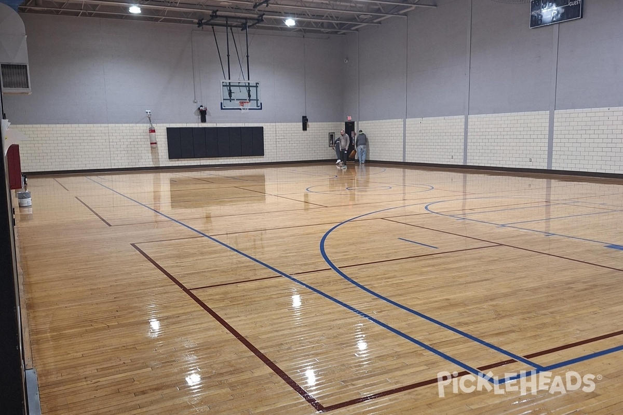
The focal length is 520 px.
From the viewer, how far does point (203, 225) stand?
7.44 metres

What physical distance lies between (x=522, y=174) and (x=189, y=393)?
14995mm

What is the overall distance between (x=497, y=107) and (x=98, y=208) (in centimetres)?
1270

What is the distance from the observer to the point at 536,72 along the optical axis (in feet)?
50.2

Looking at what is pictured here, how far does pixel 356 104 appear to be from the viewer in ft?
77.6

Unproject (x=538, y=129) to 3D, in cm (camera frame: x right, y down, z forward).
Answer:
(677, -232, 1545)

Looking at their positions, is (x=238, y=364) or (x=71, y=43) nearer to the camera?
(x=238, y=364)

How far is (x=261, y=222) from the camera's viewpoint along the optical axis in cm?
768

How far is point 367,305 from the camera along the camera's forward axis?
381 cm

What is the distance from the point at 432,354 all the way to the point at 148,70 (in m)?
19.7

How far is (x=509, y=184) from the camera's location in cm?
1280

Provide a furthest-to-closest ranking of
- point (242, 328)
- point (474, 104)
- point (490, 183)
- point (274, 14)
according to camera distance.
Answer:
point (274, 14) > point (474, 104) > point (490, 183) > point (242, 328)

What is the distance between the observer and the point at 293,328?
340 cm

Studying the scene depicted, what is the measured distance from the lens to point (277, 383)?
2635mm

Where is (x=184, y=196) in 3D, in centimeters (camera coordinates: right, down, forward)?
(-276, -23, 1122)

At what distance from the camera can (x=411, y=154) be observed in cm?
2072

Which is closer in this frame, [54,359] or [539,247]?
[54,359]

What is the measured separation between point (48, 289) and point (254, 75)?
1889 centimetres

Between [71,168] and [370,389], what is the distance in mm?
19582

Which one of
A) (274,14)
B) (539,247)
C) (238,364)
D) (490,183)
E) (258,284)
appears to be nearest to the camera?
(238,364)

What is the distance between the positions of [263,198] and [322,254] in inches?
209

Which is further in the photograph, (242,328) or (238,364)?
(242,328)

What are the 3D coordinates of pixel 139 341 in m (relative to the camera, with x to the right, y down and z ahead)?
(-1.07, 0.83, 3.23)
